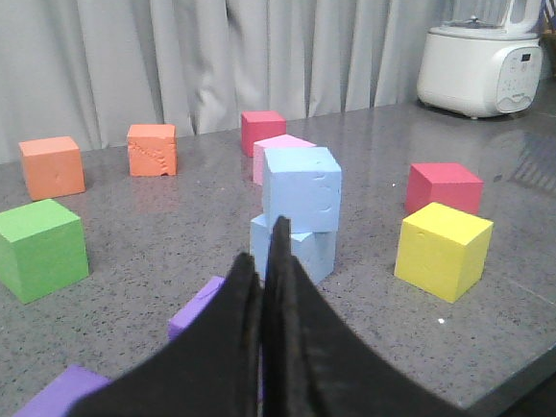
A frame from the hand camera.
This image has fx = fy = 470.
**Question:** What's the spatial distance between the spot at pixel column 132, row 136 and the spot at pixel column 68, row 331?
[A] 76 mm
[B] 157 mm
[C] 323 mm
**Answer:** C

**Question:** What's the spatial distance between the spot at pixel column 481, row 353 and the spot at pixel column 241, row 334?
[A] 349 mm
[B] 243 mm
**Answer:** A

**Question:** What's the spatial distance between the spot at pixel column 10, row 16 and the spot at pixel column 319, row 259?
[A] 315 mm
[B] 541 mm
**Answer:** B

**Question:** Which one is closer up, the spot at pixel column 132, row 136 or the spot at pixel column 481, row 353?
[A] the spot at pixel column 132, row 136
[B] the spot at pixel column 481, row 353
**Answer:** B

**Question:** What's farther from the viewpoint: the spot at pixel column 319, row 259 or the spot at pixel column 68, row 331?
[A] the spot at pixel column 319, row 259
[B] the spot at pixel column 68, row 331
**Answer:** A

